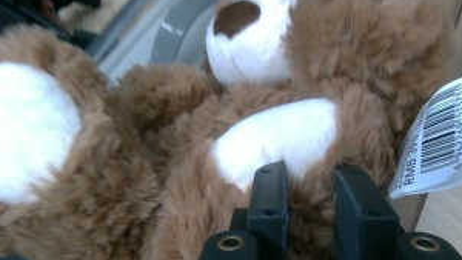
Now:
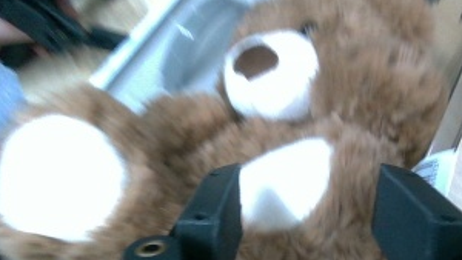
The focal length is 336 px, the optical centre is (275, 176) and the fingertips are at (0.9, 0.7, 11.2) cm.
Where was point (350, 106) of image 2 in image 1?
[330, 66]
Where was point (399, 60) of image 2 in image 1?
out of view
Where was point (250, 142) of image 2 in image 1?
[229, 109]
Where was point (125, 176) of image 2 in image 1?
[76, 123]
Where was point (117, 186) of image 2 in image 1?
[65, 135]
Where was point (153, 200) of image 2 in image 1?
[110, 150]
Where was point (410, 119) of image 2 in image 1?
[408, 67]
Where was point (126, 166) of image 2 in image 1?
[78, 113]
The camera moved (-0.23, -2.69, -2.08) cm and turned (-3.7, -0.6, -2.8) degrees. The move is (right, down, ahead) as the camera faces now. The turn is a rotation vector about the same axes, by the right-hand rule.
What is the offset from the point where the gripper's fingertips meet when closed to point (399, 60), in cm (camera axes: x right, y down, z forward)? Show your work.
Same point in image 1: out of view, so can't triangulate
Depth by eye ≈ 15.8 cm
Right of the camera = (x - centre x) × depth / focal length = (399 - 275) × 15.8 / 336 = 5.8 cm
Down from the camera = (y - centre y) × depth / focal length = (60 - 176) × 15.8 / 336 = -5.5 cm
Offset = (right, down, depth) - fingertips = (5.8, -5.5, 15.8) - (0.9, 0.7, 11.2) = (4.9, -6.2, 4.6) cm
Would the fingertips close on that exact spot? no
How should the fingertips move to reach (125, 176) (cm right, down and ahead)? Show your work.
Same point in image 1: (76, 123)
Lens distortion: small
Corrected for the turn = (76, 123) rotated by (3.7, 0.6, 2.8) degrees = (81, 91)
Disparity in y = 91 - 176 = -85 px
Pixels from centre = 91 - 176 = -85 px
Depth = (focal length × move down - pixels from centre × move ahead) / disparity = (336 × (-2.69) - (-85) × (-2.08)) / (-85) = (-903.84 - 176.8) / (-85) = -1080.64 / (-85) = 12.7 cm
Right of the camera = (x - centre x) × depth / focal length = (125 - 275) × 12.7 / 336 = -5.7 cm
Down from the camera = (y - centre y) × depth / focal length = (176 - 176) × 12.7 / 336 = 0.0 cm
Offset = (right, down, depth) - fingertips = (-5.7, 0.0, 12.7) - (0.9, 0.7, 11.2) = (-6.6, -0.7, 1.5) cm
Would the fingertips close on that exact spot? no
